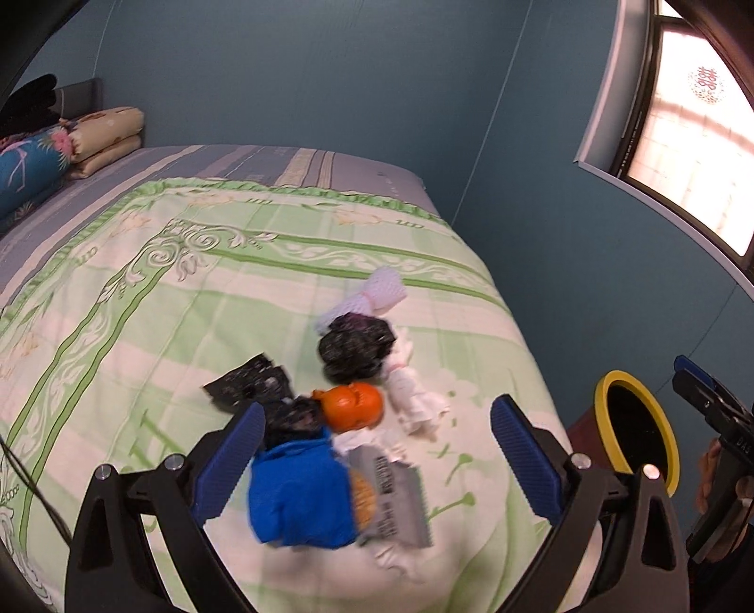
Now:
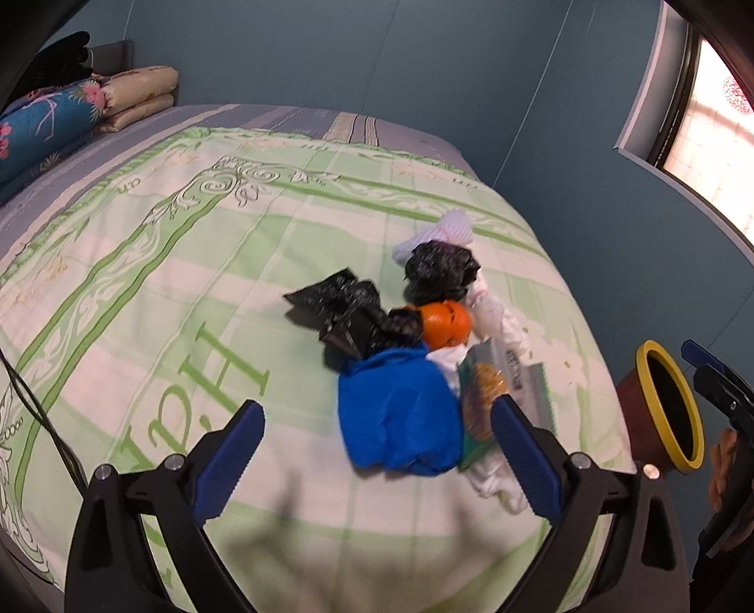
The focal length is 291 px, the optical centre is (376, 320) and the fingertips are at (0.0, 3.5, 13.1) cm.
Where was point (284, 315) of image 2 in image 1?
[210, 402]
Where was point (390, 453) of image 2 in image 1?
[284, 534]
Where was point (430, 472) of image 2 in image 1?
[330, 546]
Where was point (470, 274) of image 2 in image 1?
[384, 348]
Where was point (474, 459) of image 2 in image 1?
[368, 538]
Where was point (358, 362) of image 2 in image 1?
[264, 452]
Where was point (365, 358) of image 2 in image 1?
[268, 449]
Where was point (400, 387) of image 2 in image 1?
[289, 481]
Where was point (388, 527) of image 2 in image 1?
[294, 588]
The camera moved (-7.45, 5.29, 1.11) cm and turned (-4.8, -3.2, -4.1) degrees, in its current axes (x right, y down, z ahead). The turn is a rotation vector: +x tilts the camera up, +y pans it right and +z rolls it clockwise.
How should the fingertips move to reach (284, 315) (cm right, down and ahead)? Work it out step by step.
In image 1: (210, 402)
Lens distortion: too large to triangulate
Depth ≈ 25.4 cm
Right of the camera ≈ -8.3 cm
Down from the camera ≈ -0.5 cm
From the fingertips = (right, down, depth) - fingertips = (-8.3, -0.5, 25.4) - (0.0, 3.5, 13.1) = (-8.3, -4.0, 12.3) cm
Between the fingers? no
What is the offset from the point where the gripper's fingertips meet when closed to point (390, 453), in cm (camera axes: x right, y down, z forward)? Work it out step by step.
In image 1: (284, 534)
Lens distortion: too large to triangulate
Depth ≈ 15.9 cm
Right of the camera ≈ 0.8 cm
Down from the camera ≈ 7.8 cm
From the fingertips = (right, down, depth) - fingertips = (0.8, 7.8, 15.9) - (0.0, 3.5, 13.1) = (0.8, 4.3, 2.8) cm
Between the fingers? no
